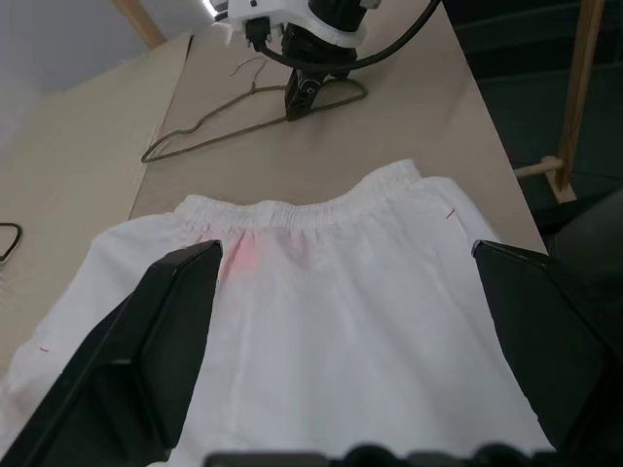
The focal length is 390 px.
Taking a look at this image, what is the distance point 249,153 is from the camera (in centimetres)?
40.2

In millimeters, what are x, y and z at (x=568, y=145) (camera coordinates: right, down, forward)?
(675, -237, 988)

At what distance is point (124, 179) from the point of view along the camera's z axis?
0.481 meters

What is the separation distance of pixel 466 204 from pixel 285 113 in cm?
24.3

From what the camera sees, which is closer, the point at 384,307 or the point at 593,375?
the point at 593,375

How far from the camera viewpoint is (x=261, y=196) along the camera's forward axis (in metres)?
0.357

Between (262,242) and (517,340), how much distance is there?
24.3cm

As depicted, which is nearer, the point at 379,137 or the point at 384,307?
the point at 384,307

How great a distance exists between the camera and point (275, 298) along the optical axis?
0.894 feet

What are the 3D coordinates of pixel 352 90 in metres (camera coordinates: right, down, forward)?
(0.043, -0.148, 0.389)

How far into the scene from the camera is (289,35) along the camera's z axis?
1.077 feet

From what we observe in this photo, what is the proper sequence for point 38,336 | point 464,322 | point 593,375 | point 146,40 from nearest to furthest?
1. point 593,375
2. point 464,322
3. point 38,336
4. point 146,40

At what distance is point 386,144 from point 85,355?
30.3 cm

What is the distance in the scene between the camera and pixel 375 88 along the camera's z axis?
377mm

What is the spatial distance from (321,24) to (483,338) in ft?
0.868

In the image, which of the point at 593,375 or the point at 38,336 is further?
the point at 38,336

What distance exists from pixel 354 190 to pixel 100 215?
12.81 inches

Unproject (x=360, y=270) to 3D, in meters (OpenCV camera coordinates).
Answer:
(0.034, 0.024, 0.261)

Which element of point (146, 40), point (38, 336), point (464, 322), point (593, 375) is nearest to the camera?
point (593, 375)

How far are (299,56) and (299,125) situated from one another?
2.79 inches

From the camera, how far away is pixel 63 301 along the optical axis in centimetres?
33.8

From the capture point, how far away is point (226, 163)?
16.05 inches

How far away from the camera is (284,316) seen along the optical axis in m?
0.261
